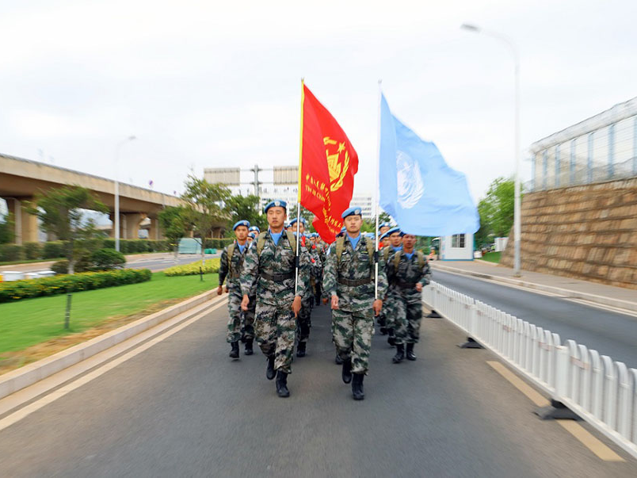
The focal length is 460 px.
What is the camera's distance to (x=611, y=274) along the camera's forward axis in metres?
17.7

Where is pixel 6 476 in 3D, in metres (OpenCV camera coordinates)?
(-2.00, 1.52, 3.02)

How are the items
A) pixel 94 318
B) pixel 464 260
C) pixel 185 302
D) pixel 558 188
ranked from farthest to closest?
pixel 464 260 > pixel 558 188 > pixel 185 302 > pixel 94 318

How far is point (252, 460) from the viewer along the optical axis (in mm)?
3200

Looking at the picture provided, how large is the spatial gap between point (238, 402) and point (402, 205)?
330 cm

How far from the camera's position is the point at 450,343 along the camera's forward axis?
7.29 meters

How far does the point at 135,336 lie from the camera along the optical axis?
7.67 meters

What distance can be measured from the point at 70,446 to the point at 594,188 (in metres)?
24.4

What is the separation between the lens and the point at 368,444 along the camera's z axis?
11.4 feet

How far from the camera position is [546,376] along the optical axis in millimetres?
4266

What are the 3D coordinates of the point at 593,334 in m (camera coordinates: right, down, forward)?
(4.84, 1.67, 8.05)

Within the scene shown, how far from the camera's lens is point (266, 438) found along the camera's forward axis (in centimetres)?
358

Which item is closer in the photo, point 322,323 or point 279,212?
point 279,212

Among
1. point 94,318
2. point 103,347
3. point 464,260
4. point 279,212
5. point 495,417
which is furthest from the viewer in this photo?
point 464,260

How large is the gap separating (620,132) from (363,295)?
2073 cm

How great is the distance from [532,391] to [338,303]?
7.23 feet

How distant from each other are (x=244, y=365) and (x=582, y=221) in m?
21.0

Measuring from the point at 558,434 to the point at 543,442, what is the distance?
25 centimetres

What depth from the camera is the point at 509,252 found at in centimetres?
3282

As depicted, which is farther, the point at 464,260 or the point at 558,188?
the point at 464,260

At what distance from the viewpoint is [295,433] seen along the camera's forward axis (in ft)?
12.1

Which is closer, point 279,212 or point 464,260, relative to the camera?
point 279,212

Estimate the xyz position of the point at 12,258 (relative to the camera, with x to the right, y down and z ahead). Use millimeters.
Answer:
(-21004, 1359, 32271)
